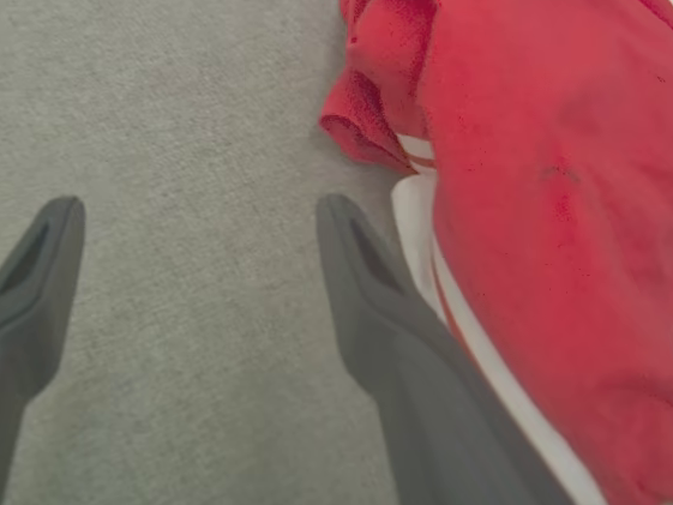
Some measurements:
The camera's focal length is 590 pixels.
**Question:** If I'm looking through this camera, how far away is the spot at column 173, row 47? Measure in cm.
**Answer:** I'd say 25.4 cm.

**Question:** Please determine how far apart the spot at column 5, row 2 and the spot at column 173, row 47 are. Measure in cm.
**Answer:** That's roughly 8.8 cm.

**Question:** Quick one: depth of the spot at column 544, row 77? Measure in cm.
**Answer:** 19.2 cm from the camera.

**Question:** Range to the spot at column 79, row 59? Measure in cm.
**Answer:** That's 23.7 cm.

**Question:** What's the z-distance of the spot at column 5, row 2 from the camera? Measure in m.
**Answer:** 0.247 m or so.

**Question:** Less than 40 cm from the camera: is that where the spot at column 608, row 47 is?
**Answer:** yep

